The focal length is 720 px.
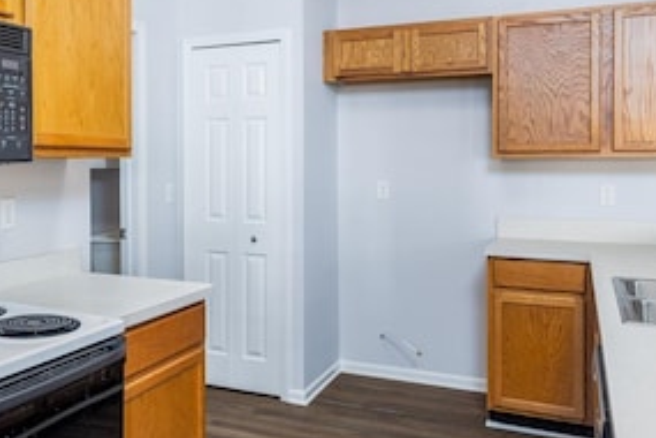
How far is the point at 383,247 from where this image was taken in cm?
442

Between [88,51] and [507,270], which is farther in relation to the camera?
[507,270]

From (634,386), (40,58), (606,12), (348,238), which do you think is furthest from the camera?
(348,238)

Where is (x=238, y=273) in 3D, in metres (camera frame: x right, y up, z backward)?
(-0.51, -0.30, -4.03)

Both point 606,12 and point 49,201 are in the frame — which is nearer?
point 49,201

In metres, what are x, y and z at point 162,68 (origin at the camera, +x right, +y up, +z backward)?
(-0.94, 0.85, -3.94)

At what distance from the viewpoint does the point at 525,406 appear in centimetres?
368

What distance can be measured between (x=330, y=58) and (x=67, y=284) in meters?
2.26

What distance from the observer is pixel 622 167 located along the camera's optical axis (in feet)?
13.0

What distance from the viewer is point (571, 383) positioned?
11.8 feet

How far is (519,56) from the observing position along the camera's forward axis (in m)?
3.79

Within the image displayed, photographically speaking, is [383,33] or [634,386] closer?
[634,386]

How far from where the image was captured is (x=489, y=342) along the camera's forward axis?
3.73 meters

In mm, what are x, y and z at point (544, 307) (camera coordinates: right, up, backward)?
(979, -400, -3623)

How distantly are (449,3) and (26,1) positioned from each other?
2724mm

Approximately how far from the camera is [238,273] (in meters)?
4.03

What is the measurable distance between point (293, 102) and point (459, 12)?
1081 mm

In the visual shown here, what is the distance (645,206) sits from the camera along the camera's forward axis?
3956 mm

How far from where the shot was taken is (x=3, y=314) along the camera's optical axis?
1945mm

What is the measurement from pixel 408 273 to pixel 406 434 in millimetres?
1043

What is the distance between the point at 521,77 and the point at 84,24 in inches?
92.5

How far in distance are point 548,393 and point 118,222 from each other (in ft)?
8.02

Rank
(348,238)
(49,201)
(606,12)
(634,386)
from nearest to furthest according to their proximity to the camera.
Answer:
(634,386) < (49,201) < (606,12) < (348,238)
